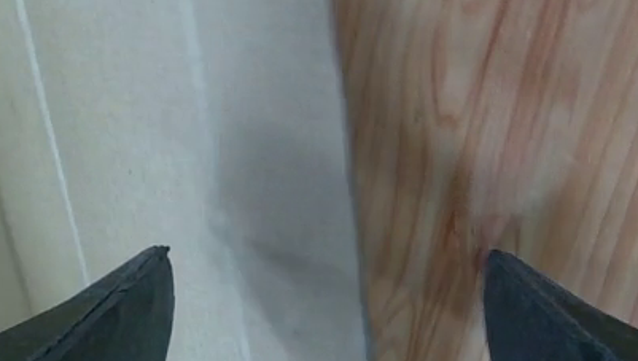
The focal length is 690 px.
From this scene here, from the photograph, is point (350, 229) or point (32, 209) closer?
point (350, 229)

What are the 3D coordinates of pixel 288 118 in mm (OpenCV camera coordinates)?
(-7, -15, 163)

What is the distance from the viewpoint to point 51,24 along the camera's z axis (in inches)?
8.16

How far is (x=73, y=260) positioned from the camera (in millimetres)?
247

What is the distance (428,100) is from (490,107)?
0.01m

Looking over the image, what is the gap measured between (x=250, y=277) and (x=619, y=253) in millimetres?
97

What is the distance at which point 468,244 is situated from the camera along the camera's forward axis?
15.3 centimetres

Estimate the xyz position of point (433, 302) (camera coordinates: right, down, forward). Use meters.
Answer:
(0.027, 0.029, 0.164)

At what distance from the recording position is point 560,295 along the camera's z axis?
11.6 cm

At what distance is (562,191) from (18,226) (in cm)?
20.8

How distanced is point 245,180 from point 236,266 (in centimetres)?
2.8

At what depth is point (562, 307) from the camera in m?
0.11

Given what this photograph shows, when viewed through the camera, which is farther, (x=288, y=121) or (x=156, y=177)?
(x=156, y=177)

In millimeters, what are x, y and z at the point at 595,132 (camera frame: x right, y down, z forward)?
(52, -9, 129)

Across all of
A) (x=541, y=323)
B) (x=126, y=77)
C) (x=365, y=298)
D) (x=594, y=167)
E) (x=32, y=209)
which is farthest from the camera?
(x=32, y=209)

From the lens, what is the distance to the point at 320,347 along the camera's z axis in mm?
184

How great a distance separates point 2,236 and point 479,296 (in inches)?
7.68

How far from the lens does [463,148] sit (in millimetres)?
146

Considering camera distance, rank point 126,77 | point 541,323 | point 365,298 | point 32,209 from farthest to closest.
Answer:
point 32,209, point 126,77, point 365,298, point 541,323

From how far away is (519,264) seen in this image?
13.4cm

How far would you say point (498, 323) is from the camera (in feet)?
0.46

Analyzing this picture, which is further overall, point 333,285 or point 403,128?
point 333,285

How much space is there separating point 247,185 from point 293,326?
41mm
